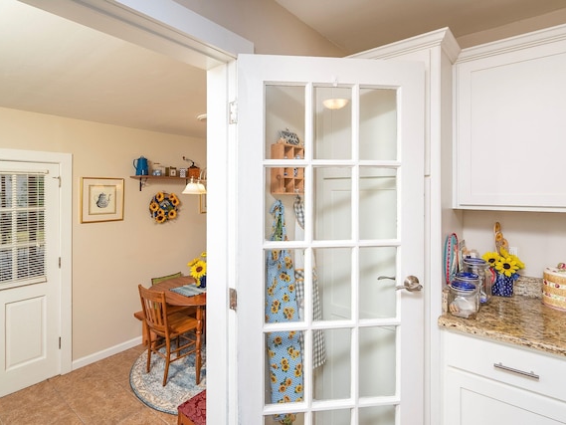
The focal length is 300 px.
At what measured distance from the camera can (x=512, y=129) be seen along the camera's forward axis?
4.79 ft

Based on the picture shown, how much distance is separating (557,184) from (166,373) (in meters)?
3.18

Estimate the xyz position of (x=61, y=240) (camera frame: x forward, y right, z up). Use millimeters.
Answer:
(3077, -2261, -284)

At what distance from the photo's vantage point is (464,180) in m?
1.58

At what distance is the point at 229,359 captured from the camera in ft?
4.24

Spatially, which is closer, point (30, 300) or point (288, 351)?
point (288, 351)

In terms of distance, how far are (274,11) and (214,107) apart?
22.7 inches

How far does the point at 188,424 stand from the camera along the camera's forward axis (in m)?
1.77

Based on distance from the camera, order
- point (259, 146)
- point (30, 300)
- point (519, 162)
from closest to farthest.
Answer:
point (259, 146) → point (519, 162) → point (30, 300)

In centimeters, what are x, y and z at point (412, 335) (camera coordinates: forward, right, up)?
(136, 58, -55)

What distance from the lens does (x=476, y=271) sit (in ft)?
5.40

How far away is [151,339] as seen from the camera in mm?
3199

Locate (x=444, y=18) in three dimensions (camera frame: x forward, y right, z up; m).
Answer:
(1.65, 0.88, 1.05)

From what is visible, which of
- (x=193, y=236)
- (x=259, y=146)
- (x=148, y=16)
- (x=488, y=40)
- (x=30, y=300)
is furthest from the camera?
(x=193, y=236)

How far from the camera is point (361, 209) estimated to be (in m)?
1.36

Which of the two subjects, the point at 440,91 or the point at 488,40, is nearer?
the point at 440,91

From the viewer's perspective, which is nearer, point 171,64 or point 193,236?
point 171,64

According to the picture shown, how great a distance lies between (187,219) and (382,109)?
11.2 feet

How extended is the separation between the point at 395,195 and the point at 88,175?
127 inches

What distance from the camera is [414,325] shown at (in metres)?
1.36

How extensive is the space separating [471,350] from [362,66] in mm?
1332

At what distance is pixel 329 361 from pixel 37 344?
3109 millimetres

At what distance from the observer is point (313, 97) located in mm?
1293
